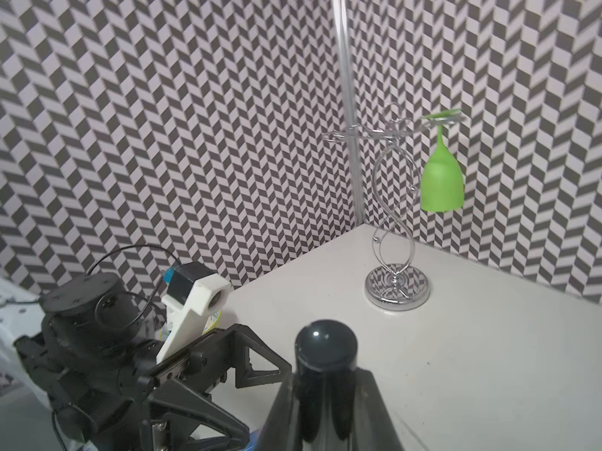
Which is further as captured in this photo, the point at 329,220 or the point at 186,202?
the point at 329,220

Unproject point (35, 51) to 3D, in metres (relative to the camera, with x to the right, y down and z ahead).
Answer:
(-0.465, -0.284, 0.486)

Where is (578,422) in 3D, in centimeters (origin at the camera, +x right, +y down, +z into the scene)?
(37.0, 24.6, 30.1)

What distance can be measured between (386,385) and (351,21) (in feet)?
2.78

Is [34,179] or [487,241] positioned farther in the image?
[487,241]

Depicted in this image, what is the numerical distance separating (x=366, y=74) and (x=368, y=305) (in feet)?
1.98

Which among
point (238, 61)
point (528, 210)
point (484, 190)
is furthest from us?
point (238, 61)

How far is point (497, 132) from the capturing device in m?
0.51

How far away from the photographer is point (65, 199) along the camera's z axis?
0.54 meters

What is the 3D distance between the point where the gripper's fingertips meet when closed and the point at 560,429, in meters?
0.44

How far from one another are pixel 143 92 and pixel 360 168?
24.73 inches

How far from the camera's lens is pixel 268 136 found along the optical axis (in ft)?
2.37

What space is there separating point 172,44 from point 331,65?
1.432 feet

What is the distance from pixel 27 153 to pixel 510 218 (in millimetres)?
979

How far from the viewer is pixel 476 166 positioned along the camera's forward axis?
0.56 m

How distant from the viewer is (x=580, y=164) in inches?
16.63

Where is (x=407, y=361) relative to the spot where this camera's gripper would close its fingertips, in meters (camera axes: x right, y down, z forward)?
(0.189, 0.178, 0.349)

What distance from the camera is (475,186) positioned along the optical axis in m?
0.57

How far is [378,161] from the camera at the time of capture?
29.99 inches

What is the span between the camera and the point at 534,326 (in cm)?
44.2

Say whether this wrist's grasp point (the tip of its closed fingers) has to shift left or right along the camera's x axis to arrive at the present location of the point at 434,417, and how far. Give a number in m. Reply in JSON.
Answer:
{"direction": "right", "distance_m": 0.192}

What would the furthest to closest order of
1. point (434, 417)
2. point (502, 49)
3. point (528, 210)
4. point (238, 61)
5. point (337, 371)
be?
point (238, 61), point (528, 210), point (502, 49), point (434, 417), point (337, 371)

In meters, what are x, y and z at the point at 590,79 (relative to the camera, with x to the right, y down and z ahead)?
(0.465, -0.221, 0.387)

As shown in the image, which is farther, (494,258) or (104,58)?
(494,258)

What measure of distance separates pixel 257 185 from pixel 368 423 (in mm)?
707

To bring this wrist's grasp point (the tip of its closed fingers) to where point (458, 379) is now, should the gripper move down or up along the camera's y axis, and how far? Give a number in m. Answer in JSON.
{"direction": "down", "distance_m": 0.184}

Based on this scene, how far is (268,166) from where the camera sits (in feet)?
2.43
